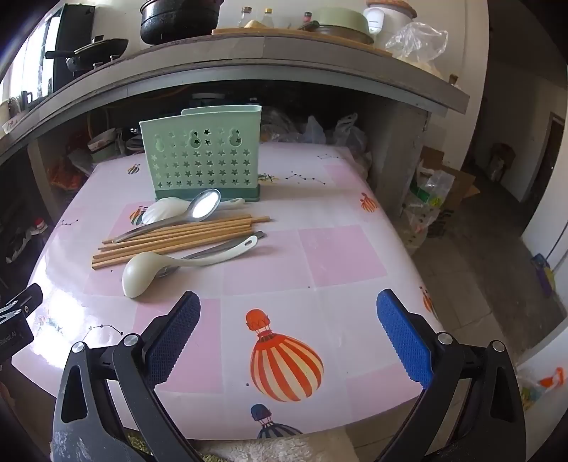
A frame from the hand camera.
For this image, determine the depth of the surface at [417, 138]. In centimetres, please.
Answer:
The surface at [417, 138] lies at roughly 54.5 cm from the camera.
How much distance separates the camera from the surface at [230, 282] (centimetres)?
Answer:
The surface at [230, 282] is at a depth of 22.3 cm.
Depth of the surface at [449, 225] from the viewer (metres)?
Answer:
The camera is separated from the surface at [449, 225] by 1.245 m.
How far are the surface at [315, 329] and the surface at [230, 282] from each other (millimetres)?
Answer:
The surface at [230, 282] lies at a distance from the surface at [315, 329] of about 100 mm.
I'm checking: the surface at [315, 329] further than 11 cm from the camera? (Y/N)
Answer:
Y
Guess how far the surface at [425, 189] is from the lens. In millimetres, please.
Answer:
In this image, the depth of the surface at [425, 189] is roughly 695 mm.
